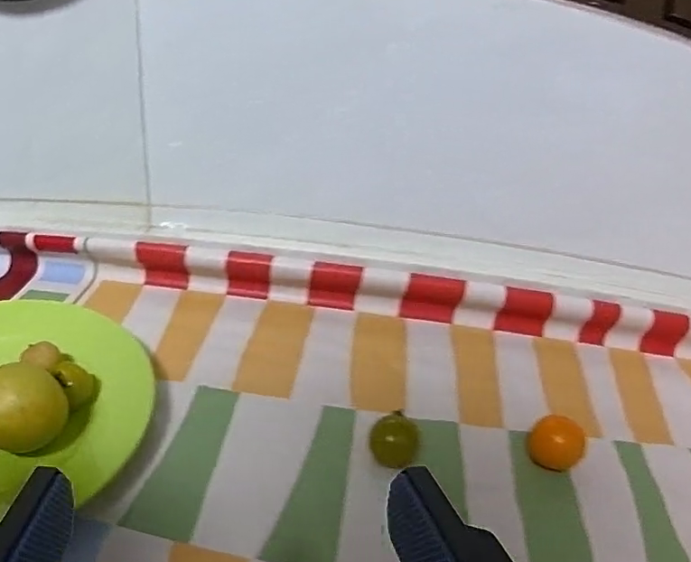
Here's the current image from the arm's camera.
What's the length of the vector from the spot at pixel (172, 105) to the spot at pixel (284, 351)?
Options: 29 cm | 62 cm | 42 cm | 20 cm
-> 20 cm
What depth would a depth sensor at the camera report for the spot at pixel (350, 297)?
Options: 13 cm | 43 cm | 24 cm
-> 43 cm
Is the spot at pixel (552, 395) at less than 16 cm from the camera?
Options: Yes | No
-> No
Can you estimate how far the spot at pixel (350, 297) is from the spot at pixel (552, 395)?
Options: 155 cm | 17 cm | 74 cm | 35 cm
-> 17 cm
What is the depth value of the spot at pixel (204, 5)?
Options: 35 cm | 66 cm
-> 35 cm
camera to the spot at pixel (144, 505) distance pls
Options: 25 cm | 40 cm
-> 25 cm
